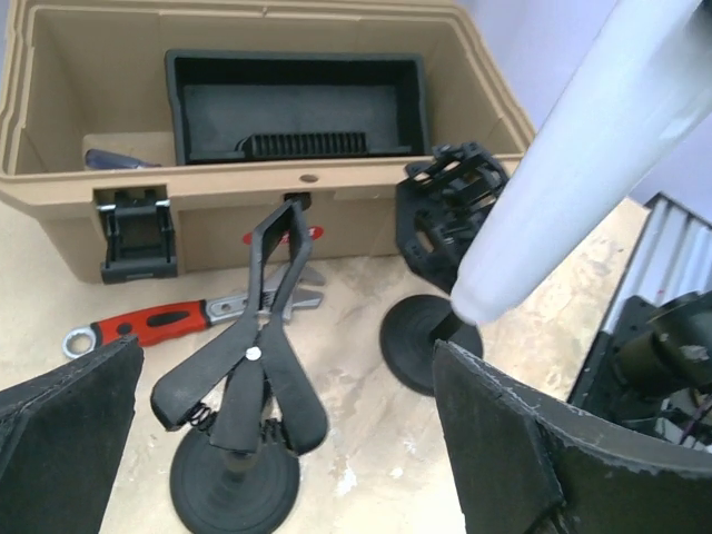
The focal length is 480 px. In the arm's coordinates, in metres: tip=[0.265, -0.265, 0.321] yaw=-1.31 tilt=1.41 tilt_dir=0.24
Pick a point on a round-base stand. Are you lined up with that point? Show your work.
Round-base stand: at (235, 500)
Going straight down, the gripper lands at: (287, 349)
Error right in the picture ≈ -0.014 m
Error up in the picture ≈ -0.008 m
Picture right, in the arm's axes = (cos(yaw), sin(yaw)) = (cos(-1.31), sin(-1.31)) = (0.258, -0.966)
Picture up, in the arm's axes = (-sin(yaw), cos(yaw)) = (0.966, 0.258)
Move = error right * picture right + error up * picture up = -0.014 * (0.258, -0.966) + (-0.008) * (0.966, 0.258) = (-0.011, 0.011) m
Goal = tip + move = (0.265, -0.265) + (-0.011, 0.011) = (0.254, -0.254) m
Length of the move = sqrt((-0.011)^2 + 0.011^2) = 0.016 m
Lined up (within 0.02 m)? 0.016 < 0.02, so yes
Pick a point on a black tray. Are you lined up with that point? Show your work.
Black tray: at (268, 106)
Going straight down, the gripper lands at: (287, 349)
Error right in the picture ≈ -0.011 m
Error up in the picture ≈ 0.385 m
Picture right, in the arm's axes = (cos(yaw), sin(yaw)) = (cos(-1.31), sin(-1.31)) = (0.258, -0.966)
Picture up, in the arm's axes = (-sin(yaw), cos(yaw)) = (0.966, 0.258)
Move = error right * picture right + error up * picture up = -0.011 * (0.258, -0.966) + 0.385 * (0.966, 0.258) = (0.369, 0.110) m
Goal = tip + move = (0.265, -0.265) + (0.369, 0.110) = (0.634, -0.155) m
Length of the move = sqrt(0.369^2 + 0.110^2) = 0.385 m
Lined up (within 0.02 m)? 0.385 >= 0.02, so no
